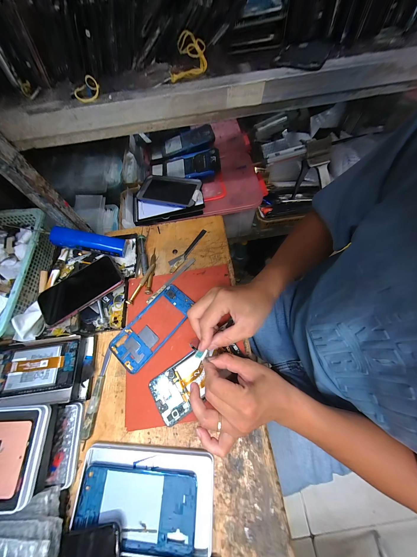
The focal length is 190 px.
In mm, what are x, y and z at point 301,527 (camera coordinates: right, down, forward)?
(342, 911, 702)

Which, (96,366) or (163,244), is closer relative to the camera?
(96,366)

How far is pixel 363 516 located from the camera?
69.2cm

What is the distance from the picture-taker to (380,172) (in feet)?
0.748

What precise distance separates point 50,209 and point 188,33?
0.321 m

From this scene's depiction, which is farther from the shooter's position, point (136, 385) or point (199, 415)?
point (136, 385)

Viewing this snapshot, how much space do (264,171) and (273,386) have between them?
0.656m

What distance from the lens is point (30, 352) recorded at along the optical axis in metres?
0.318

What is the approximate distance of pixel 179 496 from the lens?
0.837 feet

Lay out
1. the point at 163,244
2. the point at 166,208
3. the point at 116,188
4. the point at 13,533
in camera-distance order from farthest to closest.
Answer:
the point at 116,188
the point at 166,208
the point at 163,244
the point at 13,533

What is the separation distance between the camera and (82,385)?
31.7 centimetres

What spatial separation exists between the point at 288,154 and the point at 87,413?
68.8 cm

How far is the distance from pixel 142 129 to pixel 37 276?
12.97 inches

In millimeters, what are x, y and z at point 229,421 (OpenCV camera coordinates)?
(26, 176, 236)

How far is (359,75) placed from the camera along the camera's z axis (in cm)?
24.5

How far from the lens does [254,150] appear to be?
584mm

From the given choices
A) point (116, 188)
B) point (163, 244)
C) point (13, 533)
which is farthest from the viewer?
point (116, 188)

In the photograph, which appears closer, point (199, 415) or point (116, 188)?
point (199, 415)

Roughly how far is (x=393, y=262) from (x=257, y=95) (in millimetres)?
270

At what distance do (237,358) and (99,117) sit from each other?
378 millimetres

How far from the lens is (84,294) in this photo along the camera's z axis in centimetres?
51.7

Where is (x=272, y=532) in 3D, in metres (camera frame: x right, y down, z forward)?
(0.079, 0.316, 0.239)

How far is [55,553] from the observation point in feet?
0.719
